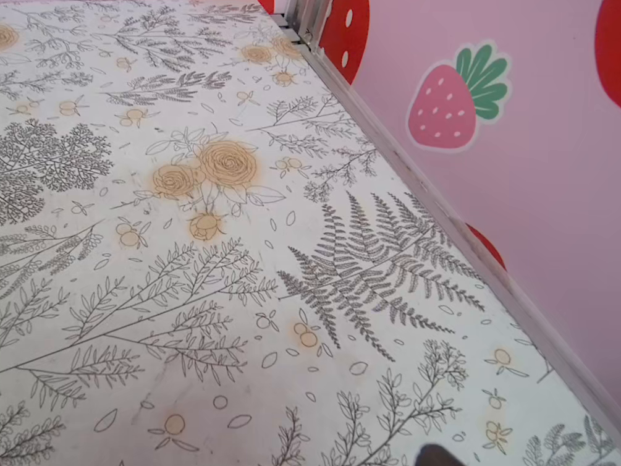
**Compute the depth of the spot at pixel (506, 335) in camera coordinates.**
I'd say 11.3 inches.

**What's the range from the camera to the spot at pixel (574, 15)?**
12.8 inches or so.

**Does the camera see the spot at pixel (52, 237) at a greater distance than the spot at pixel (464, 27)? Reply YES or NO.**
NO

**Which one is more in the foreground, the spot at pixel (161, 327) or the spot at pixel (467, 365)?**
The spot at pixel (161, 327) is in front.

